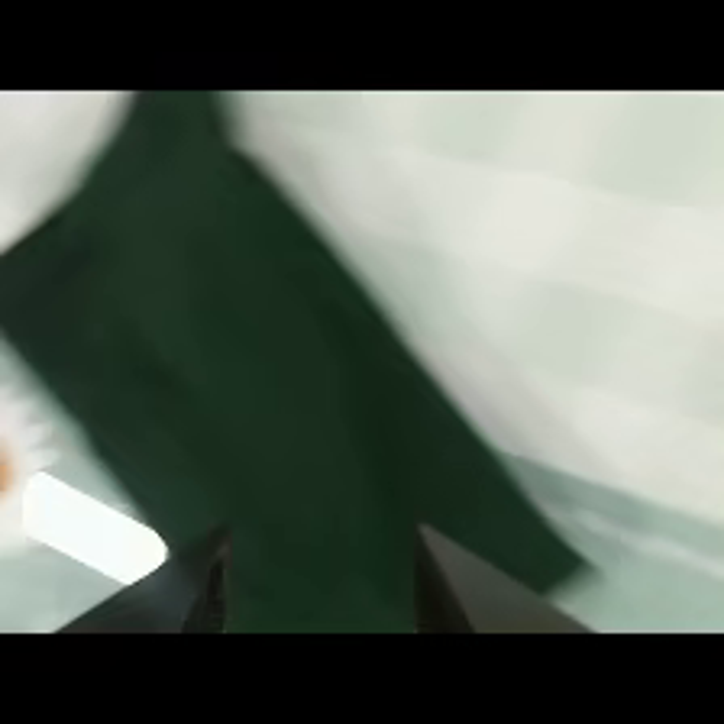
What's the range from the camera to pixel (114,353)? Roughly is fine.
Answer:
17 inches
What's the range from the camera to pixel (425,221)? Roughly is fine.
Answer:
13 inches
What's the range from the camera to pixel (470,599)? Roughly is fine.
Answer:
6 inches
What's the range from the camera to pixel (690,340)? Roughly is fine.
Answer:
11 inches
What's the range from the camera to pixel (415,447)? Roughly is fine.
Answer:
14 inches
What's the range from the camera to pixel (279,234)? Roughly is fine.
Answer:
15 inches
